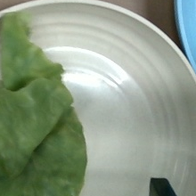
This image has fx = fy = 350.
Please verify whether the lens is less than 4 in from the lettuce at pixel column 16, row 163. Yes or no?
No.
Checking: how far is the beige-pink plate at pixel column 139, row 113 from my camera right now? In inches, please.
9.6 in.
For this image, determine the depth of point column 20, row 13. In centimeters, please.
18.7 cm.
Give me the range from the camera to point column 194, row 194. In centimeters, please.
24.5 cm.
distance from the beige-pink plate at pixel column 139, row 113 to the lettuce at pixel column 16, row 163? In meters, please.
0.093 m.
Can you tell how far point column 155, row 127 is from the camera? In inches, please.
9.7 in.
